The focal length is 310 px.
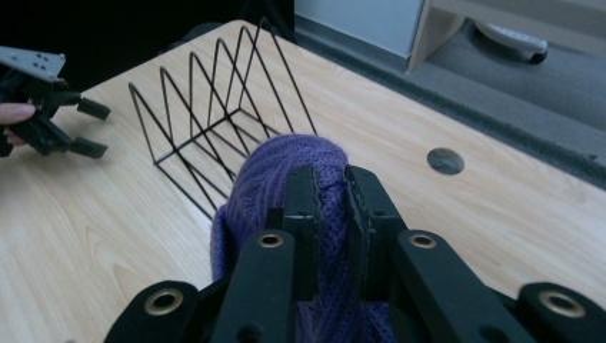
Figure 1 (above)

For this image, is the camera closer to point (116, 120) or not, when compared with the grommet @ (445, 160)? No.
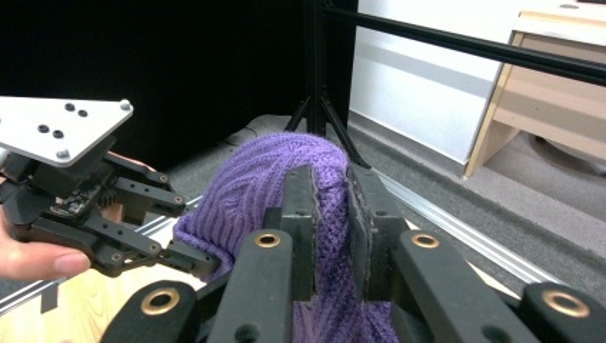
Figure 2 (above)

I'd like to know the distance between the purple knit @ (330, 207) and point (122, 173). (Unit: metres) Around 0.200 m.
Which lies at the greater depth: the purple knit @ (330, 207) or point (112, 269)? Point (112, 269).
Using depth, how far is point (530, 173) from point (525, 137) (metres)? Around 0.315 m.
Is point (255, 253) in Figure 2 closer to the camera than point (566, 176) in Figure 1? Yes.
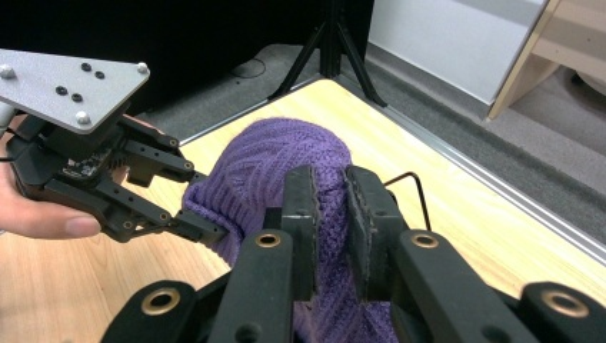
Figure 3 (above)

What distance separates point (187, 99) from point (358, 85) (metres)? Around 0.882 m.
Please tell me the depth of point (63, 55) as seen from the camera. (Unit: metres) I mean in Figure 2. Around 1.078 m.
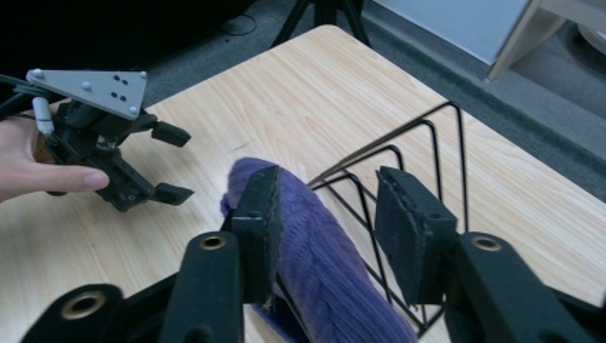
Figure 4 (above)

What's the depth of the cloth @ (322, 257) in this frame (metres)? Around 0.138 m.
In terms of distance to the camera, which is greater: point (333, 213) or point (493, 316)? Point (333, 213).
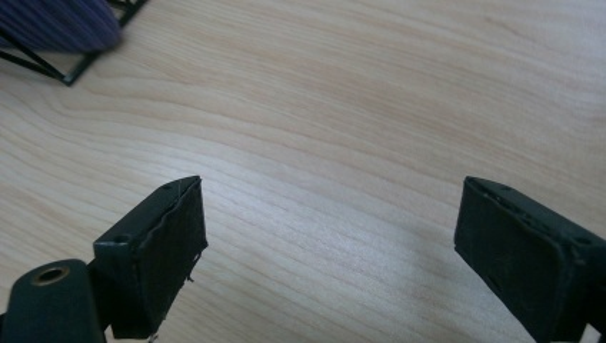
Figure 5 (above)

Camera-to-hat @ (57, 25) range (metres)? Around 0.167 m.
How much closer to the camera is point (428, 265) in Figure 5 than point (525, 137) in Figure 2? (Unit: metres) 1.559 m.
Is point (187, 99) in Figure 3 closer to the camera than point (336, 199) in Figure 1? No.
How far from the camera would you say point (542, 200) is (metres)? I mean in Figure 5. Around 0.121 m.
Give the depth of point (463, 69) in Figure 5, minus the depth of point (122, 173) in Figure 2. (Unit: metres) -0.086 m.
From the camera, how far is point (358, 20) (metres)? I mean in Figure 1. Around 1.544 m.
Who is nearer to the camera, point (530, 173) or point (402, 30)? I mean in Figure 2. Point (402, 30).
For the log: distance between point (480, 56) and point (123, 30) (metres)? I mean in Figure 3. Around 1.433 m.
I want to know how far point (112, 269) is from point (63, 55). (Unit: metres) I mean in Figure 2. Around 1.231 m.
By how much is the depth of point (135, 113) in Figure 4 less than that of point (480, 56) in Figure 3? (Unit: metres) 0.987 m.
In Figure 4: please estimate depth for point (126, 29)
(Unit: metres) Around 1.282 m.
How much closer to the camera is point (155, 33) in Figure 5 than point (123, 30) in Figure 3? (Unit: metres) 1.026 m.
